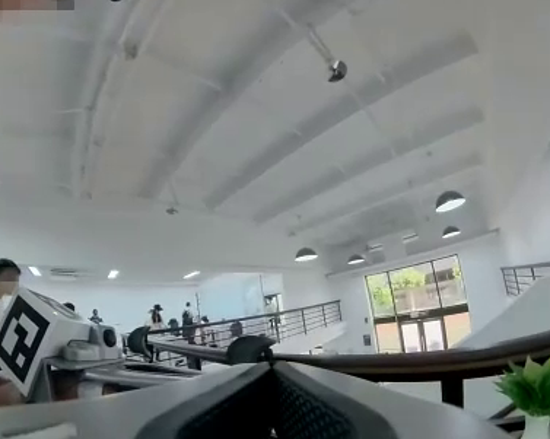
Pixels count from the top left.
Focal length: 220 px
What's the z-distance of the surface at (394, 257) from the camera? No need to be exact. ~618 cm
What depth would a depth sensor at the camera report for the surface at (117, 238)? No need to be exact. ~447 cm
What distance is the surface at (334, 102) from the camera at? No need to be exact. ~326 cm
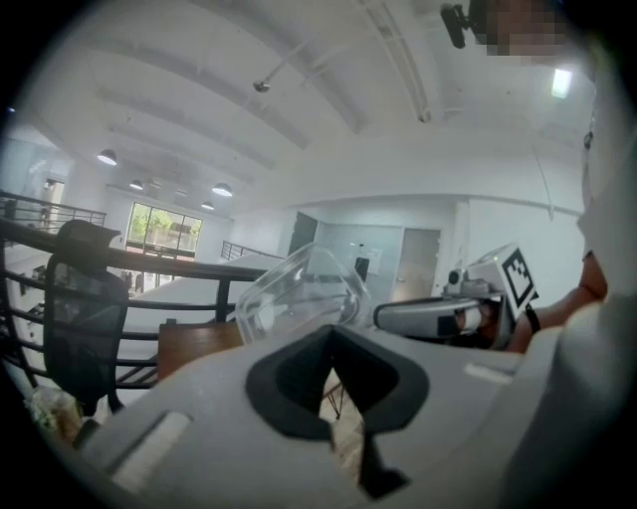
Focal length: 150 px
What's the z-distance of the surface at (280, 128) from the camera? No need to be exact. ~281 cm
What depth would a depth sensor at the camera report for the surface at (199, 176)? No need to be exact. ~444 cm
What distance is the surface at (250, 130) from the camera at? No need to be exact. ~294 cm
